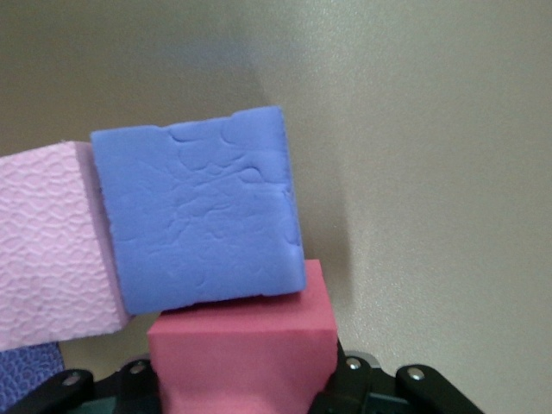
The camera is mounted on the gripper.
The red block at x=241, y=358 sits 10.1 centimetres from the camera.
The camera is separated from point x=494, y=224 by 15.7 centimetres.
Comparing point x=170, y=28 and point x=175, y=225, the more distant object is point x=170, y=28.
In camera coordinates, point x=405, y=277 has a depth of 16.1 centimetres.
